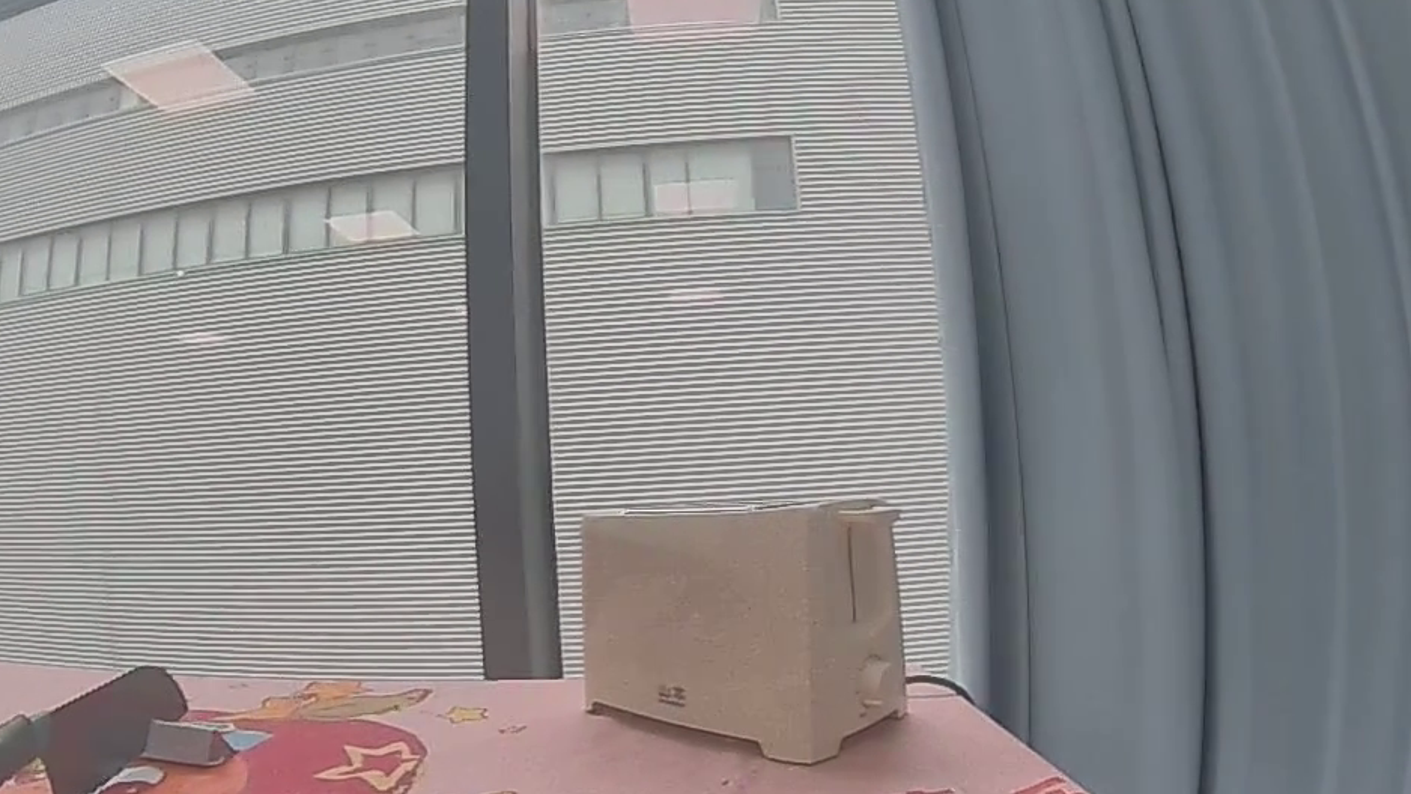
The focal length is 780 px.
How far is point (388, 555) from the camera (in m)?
1.157
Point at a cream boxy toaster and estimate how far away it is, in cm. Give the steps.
Position in the image: (757, 627)
Opposite edges: (737, 510), (746, 740)
Size in the image = sqrt((746 - 737)^2 + (740 - 510)^2) = 230 px
True size ≈ 15.1 cm
Distance from the camera = focal length * true size / size in the image = 780 * 15.1 / 230 = 51.2 cm
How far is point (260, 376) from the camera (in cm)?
118.2
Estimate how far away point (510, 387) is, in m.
1.001
